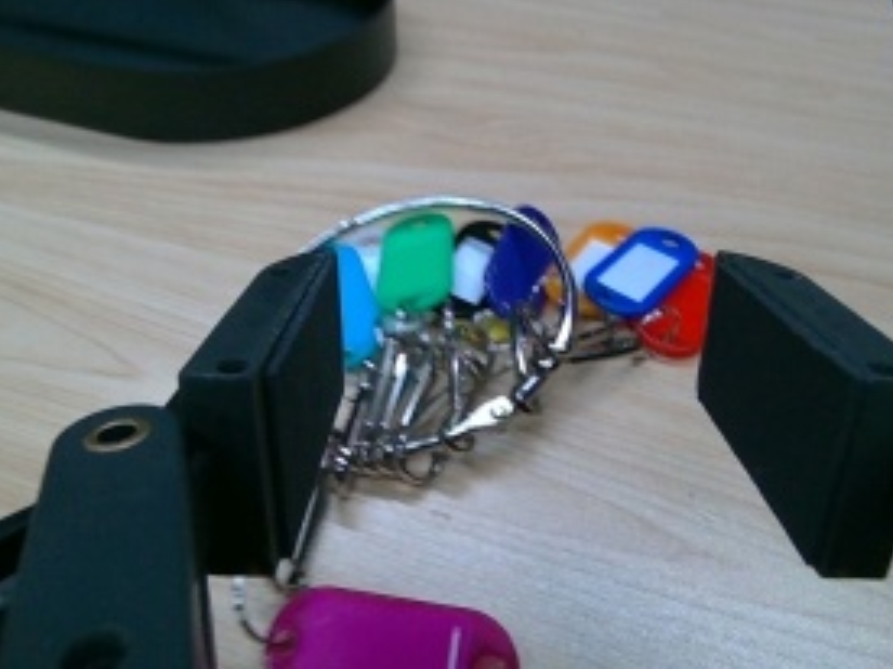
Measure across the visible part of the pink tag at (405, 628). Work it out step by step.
Actual size ≈ 4.3 cm
Edge pixels: (274, 628), (501, 628)
Apparent size = 501 - 274 = 227 px
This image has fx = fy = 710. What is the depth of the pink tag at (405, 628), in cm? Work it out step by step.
Depth = focal length · actual size / apparent size = 710 · 4.3 / 227 = 13.4 cm
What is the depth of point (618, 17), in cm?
36.1
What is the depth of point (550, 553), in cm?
15.2
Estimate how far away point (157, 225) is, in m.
0.229
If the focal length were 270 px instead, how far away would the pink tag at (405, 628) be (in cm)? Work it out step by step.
Depth = focal length · actual size / apparent size = 270 · 4.3 / 227 = 5.1 cm
